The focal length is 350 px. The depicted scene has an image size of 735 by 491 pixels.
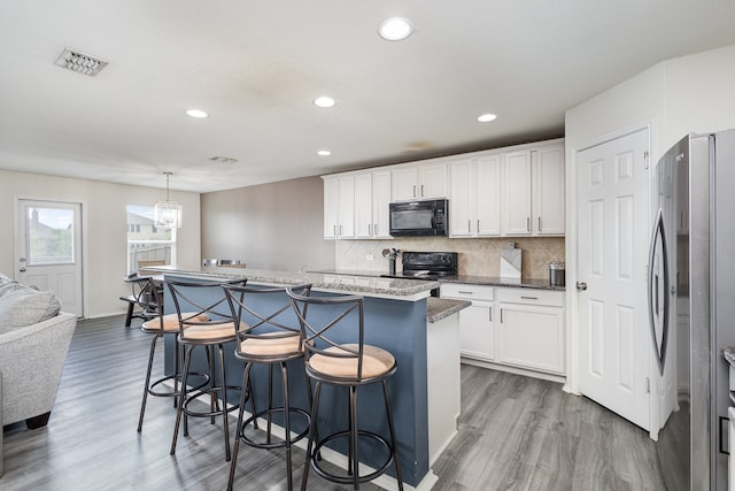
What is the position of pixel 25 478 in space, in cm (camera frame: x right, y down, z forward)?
(-187, 128, 190)

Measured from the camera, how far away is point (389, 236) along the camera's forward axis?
178 inches

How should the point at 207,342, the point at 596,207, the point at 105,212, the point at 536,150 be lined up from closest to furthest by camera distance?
the point at 207,342 < the point at 596,207 < the point at 536,150 < the point at 105,212

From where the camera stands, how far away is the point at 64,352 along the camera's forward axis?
8.38ft

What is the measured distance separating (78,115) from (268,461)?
3.18m

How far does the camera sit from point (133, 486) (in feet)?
5.96

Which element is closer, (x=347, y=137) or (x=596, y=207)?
(x=596, y=207)

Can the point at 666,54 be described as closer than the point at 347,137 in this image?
Yes

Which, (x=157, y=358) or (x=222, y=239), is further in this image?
(x=222, y=239)

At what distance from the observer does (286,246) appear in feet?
20.0

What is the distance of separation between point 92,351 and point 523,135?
5499mm

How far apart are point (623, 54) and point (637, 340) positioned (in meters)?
1.85

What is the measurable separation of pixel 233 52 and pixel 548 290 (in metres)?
3.09

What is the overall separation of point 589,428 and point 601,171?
6.10 feet

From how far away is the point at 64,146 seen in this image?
3900 millimetres

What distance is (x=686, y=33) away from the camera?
74.6 inches

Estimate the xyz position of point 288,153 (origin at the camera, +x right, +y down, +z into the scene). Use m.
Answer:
(-0.99, -1.15, 4.34)

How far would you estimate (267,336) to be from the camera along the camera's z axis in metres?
1.94

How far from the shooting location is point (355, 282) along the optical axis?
1.94 meters

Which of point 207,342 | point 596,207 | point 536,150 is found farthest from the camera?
point 536,150

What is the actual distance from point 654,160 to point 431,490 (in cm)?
241

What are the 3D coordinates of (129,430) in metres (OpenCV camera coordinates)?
(-1.63, 1.26, 2.37)

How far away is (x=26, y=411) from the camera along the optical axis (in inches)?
92.4
